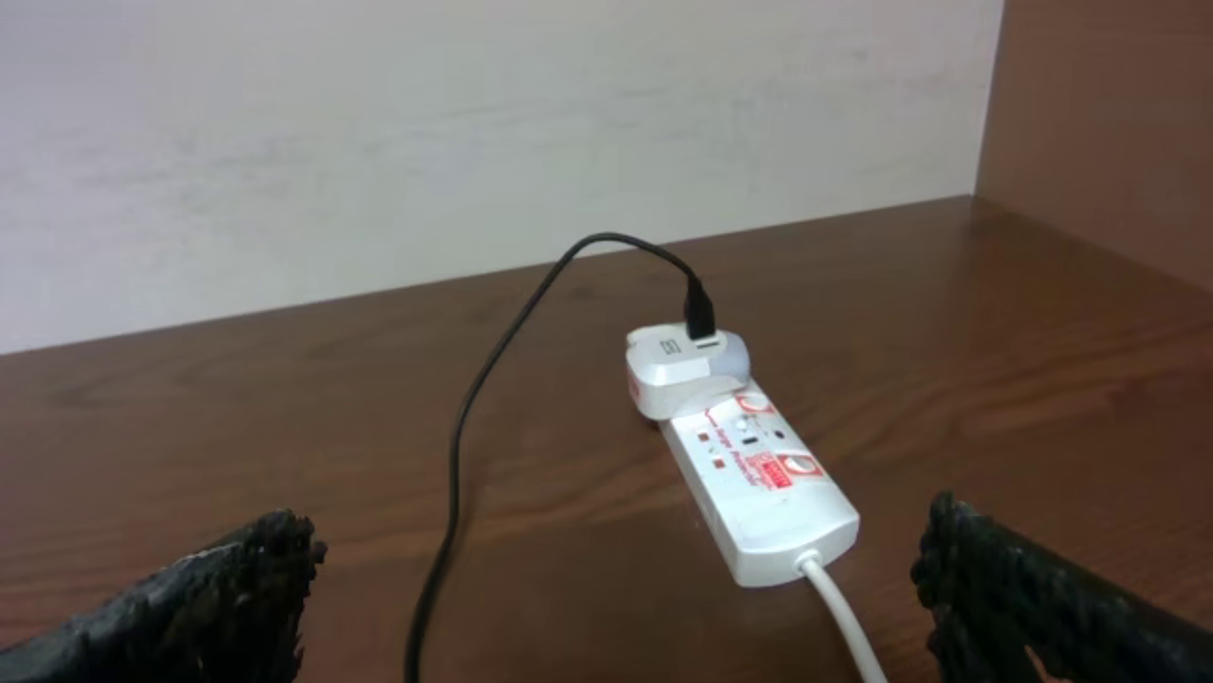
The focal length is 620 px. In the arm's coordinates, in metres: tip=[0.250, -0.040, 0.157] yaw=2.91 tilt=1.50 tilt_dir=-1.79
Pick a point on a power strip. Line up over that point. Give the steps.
Power strip: at (781, 515)
Spot straight below the gripper: below the image
Gap right in the image ≈ 0.066 m
Gap up in the image ≈ 0.142 m
Image right, in the arm's axes = (cos(yaw), sin(yaw)) = (cos(2.91), sin(2.91)) = (-0.973, 0.230)
Image up, in the arm's axes = (-sin(yaw), cos(yaw)) = (-0.230, -0.973)
Move = gap right · image right + gap up · image up = 0.066 · (-0.973, 0.230) + 0.142 · (-0.230, -0.973) = (-0.097, -0.123) m
New position = tip + move = (0.250, -0.040) + (-0.097, -0.123) = (0.153, -0.163) m
Length of the move = √((-0.097)² + (-0.123)²) = 0.157 m
Lined up before moving (within 0.02 m)? 0.157 ≥ 0.02, so no
